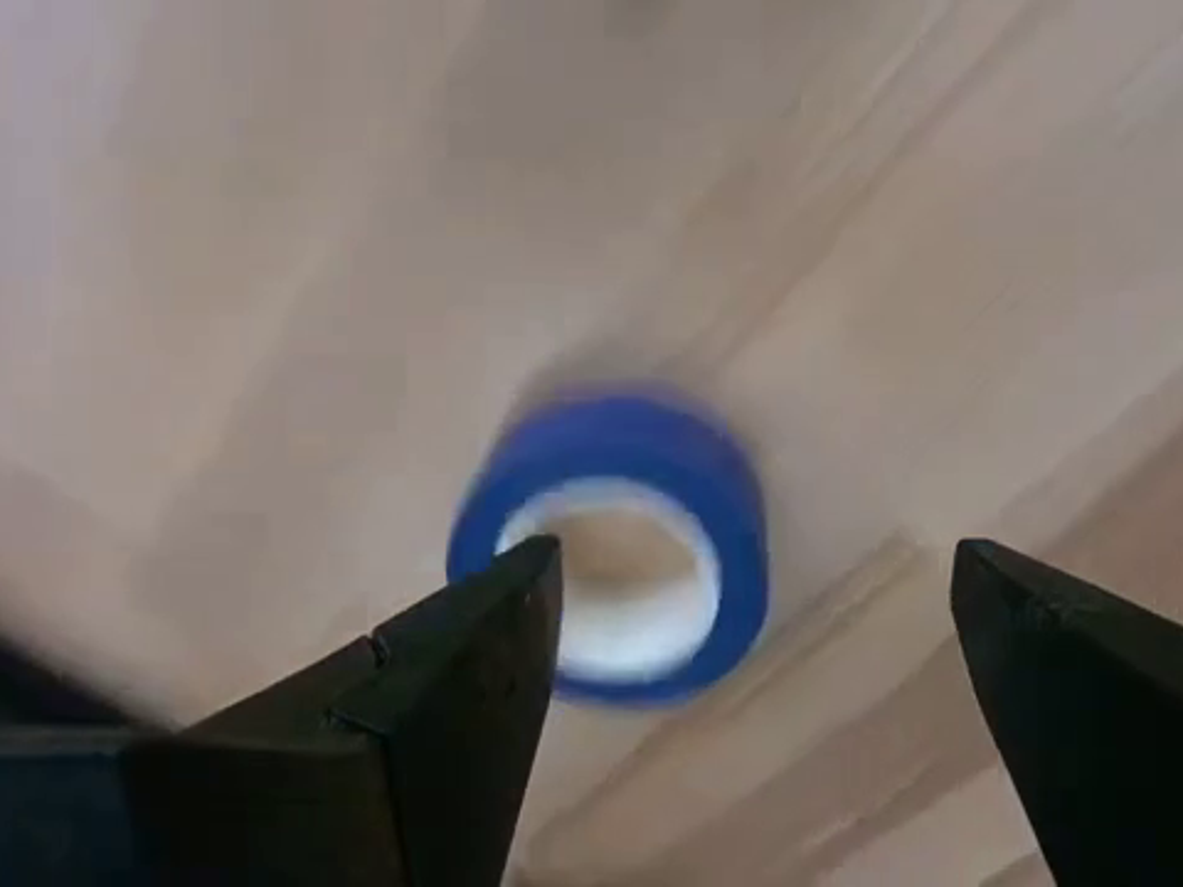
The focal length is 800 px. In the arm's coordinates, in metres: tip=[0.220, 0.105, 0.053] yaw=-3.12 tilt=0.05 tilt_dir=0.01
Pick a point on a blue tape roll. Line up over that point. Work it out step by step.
Blue tape roll: pixel (629, 444)
Going straight down, the gripper lands at: (753, 449)
Offset right in the image ≈ -0.023 m
Offset up in the image ≈ 0.006 m
Image right, in the arm's axes = (cos(yaw), sin(yaw)) = (cos(-3.12), sin(-3.12)) = (-1.000, -0.022)
Image up, in the arm's axes = (-sin(yaw), cos(yaw)) = (0.022, -1.000)
Move = offset right × image right + offset up × image up = -0.023 × (-1.000, -0.022) + 0.006 × (0.022, -1.000) = (0.023, -0.005) m
New position = tip + move = (0.220, 0.105) + (0.023, -0.005) = (0.243, 0.100) m
Distance to move = √(0.023² + (-0.005)²) = 0.024 m
Lined up before the move (within 0.02 m)? 0.024 ≥ 0.02, so no
